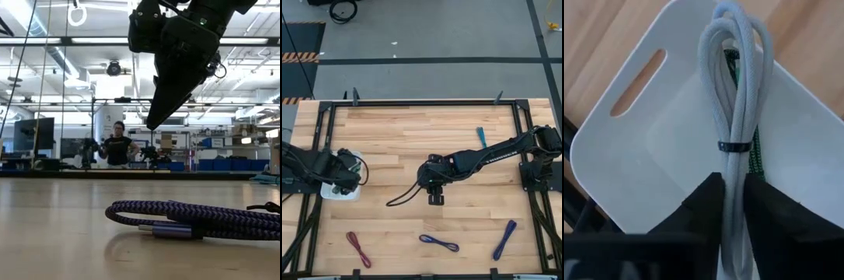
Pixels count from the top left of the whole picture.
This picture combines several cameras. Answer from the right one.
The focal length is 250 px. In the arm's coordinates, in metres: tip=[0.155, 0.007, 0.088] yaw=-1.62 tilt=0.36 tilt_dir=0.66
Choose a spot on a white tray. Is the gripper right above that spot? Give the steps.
White tray: at (657, 133)
Going straight down, the gripper lands at: (736, 186)
Offset right in the image ≈ -0.090 m
Offset up in the image ≈ 0.018 m
Image right, in the arm's axes = (cos(yaw), sin(yaw)) = (cos(-1.62), sin(-1.62)) = (-0.049, -0.999)
Image up, in the arm's axes = (-sin(yaw), cos(yaw)) = (0.999, -0.049)
Move = offset right · image right + offset up · image up = -0.090 · (-0.049, -0.999) + 0.018 · (0.999, -0.049) = (0.022, 0.089) m
Goal = tip + move = (0.155, 0.007) + (0.022, 0.089) = (0.177, 0.096) m
Length of the move = √(0.022² + 0.089²) = 0.092 m
Lined up (within 0.02 m)? 0.092 ≥ 0.02, so no
